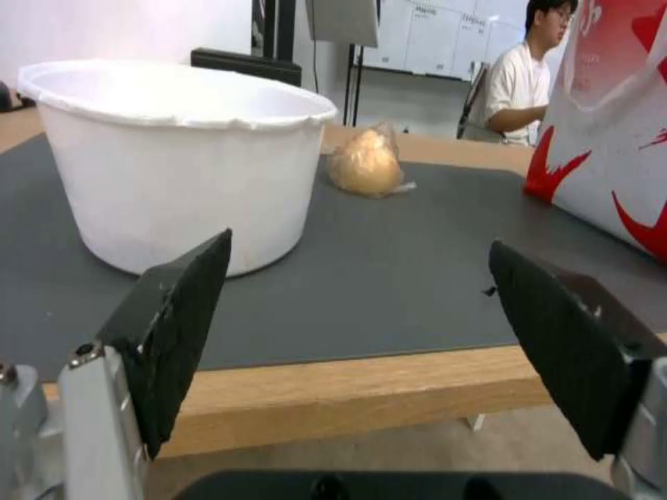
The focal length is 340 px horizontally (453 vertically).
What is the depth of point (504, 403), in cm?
24.5
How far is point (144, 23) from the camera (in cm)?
67.0
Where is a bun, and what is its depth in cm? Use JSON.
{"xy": [366, 164], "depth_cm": 42.3}
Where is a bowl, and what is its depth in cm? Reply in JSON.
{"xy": [175, 159], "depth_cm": 21.8}
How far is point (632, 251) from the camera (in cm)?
45.4
